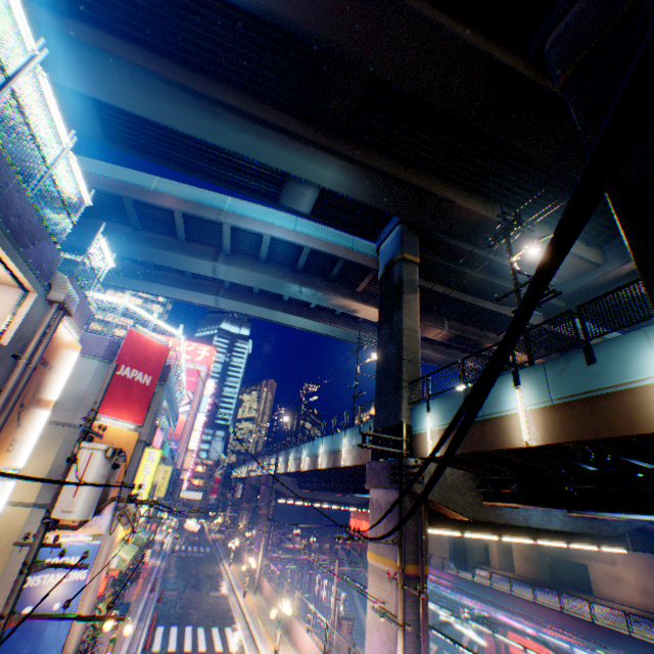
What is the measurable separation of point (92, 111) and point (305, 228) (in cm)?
1476

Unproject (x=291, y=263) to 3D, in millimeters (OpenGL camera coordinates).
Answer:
(-3025, 5481, -28062)

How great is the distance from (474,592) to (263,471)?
28.7 metres

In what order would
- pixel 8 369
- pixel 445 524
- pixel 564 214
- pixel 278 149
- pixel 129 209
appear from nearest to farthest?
pixel 564 214
pixel 8 369
pixel 445 524
pixel 278 149
pixel 129 209

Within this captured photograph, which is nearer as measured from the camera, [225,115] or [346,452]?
[225,115]

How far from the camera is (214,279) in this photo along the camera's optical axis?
31656 millimetres

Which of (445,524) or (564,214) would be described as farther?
(445,524)

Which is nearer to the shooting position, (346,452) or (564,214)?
(564,214)

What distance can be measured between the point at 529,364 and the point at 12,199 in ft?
51.5

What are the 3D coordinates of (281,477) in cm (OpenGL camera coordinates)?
(-591, -1960, -4253)

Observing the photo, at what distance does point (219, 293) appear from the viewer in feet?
104

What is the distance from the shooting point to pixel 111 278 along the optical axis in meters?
30.5

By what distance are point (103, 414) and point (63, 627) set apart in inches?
316

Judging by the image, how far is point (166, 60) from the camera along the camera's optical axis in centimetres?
1639

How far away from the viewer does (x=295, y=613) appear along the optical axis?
60.9 feet

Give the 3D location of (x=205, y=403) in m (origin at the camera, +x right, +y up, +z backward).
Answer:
(-24.39, -15.34, -65.88)

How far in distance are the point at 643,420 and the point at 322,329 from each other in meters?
28.5

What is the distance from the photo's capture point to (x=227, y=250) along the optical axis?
1067 inches

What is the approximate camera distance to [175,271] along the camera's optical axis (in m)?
31.0

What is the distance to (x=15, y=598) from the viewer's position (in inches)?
281

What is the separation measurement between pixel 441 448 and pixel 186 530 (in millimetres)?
57622

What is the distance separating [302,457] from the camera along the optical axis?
105ft

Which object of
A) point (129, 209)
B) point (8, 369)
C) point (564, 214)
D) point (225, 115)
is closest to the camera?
point (564, 214)
